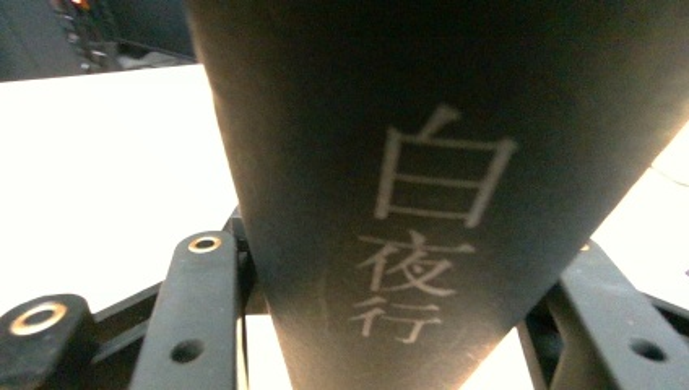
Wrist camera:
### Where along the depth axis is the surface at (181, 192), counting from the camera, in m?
approximately 0.206 m

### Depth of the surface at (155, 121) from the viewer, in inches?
approximately 10.1 in

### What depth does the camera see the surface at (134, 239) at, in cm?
approximately 18.0 cm

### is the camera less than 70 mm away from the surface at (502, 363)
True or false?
false

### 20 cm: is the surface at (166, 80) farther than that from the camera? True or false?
true

